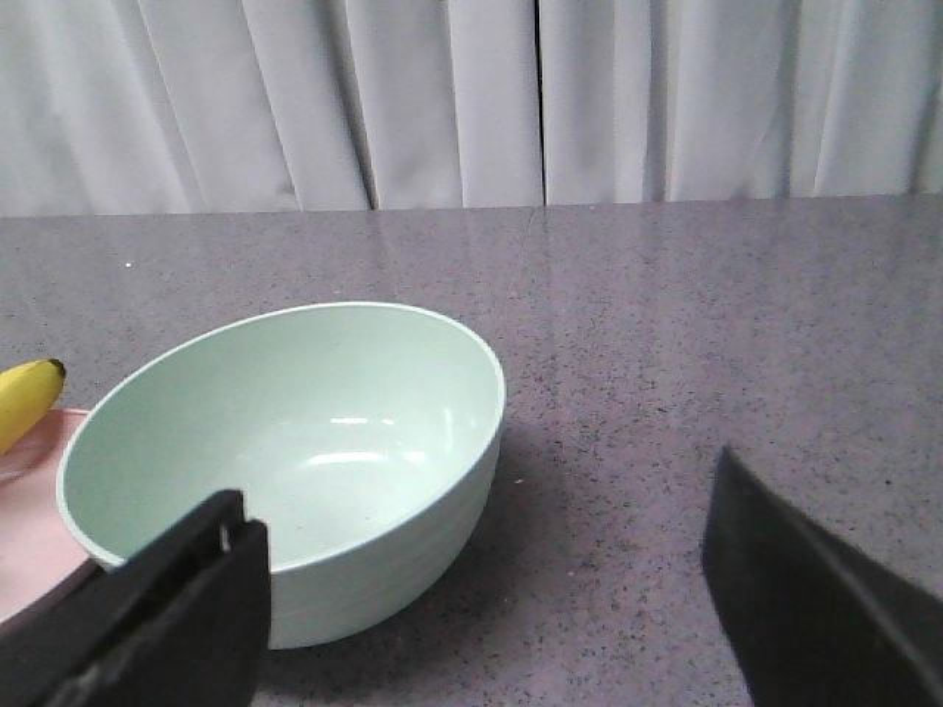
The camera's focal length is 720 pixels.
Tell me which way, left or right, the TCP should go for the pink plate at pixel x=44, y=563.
left
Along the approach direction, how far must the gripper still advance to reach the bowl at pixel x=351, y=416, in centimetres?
29.1 cm
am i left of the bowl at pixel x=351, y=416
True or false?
false
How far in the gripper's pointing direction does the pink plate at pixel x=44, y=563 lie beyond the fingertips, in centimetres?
22.6 cm
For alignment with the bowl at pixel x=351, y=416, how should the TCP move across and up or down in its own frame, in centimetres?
left 7.4 cm, then down 12.6 cm
